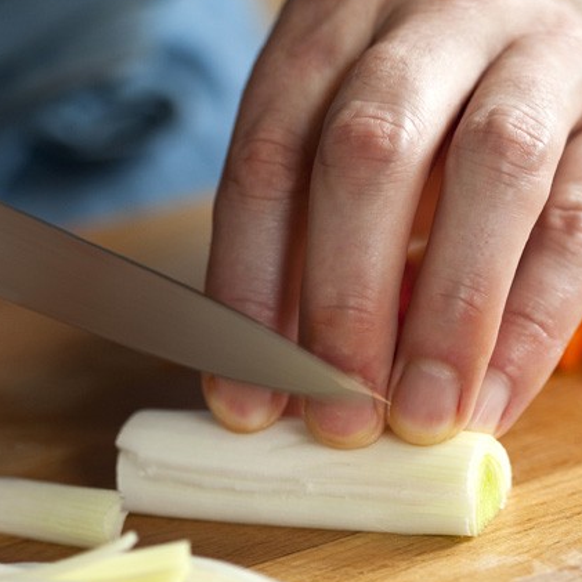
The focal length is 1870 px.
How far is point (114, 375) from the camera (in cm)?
43.3
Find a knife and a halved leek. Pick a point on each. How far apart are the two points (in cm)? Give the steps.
Knife: pixel (11, 248), depth ≈ 34.9 cm
Halved leek: pixel (307, 477), depth ≈ 35.4 cm
Difference in the image plane ≈ 7.0 cm
Depth difference = 35.4 - 34.9 = 0.5 cm
Total distance = sqrt(difference in the image plane^2 + depth difference^2) = sqrt(7.0^2 + 0.5^2) = 7.0 cm
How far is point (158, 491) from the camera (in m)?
0.364
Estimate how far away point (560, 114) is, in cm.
36.4
